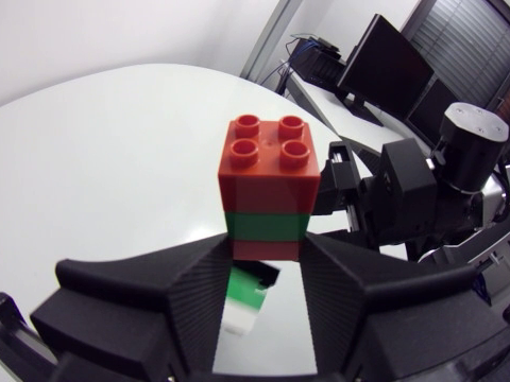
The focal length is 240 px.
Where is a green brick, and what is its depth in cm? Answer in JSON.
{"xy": [267, 227], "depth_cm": 9.0}
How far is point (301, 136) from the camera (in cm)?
8.5
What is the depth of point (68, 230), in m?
0.244
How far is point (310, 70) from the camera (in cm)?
121.8
